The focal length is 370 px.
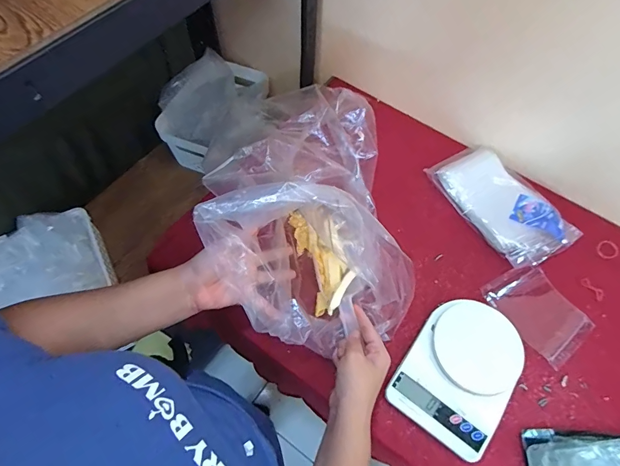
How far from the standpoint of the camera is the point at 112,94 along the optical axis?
0.632 m

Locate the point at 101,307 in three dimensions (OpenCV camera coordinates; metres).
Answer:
(-0.226, 0.080, 0.401)

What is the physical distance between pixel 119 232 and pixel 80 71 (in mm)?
534

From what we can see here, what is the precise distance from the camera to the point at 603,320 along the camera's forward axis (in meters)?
0.534

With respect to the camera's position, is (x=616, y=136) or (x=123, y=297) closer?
(x=123, y=297)

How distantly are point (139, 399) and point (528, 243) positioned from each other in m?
0.538

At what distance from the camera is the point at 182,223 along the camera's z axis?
1.850ft

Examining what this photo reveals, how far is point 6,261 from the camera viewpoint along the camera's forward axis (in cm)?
62.6

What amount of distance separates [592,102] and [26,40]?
0.749 metres

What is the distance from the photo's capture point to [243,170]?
50.2 cm

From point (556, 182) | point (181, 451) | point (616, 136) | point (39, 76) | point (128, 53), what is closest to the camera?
point (181, 451)

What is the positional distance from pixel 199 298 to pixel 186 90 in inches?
21.28

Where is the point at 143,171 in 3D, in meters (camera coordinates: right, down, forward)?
(-0.386, -0.142, 0.857)

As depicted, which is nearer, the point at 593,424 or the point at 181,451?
the point at 181,451

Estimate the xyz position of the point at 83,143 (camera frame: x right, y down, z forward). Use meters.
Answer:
(-0.406, -0.161, 0.664)

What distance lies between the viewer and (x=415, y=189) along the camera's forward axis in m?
0.624

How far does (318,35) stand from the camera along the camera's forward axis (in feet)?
2.207

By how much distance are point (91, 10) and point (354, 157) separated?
39.6cm

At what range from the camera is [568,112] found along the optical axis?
0.618m

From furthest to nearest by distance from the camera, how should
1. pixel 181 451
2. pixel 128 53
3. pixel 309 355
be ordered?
pixel 309 355 > pixel 128 53 > pixel 181 451

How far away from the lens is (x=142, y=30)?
37.0 centimetres

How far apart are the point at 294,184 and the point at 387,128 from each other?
35.4cm

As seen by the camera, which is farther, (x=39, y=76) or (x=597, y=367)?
(x=597, y=367)
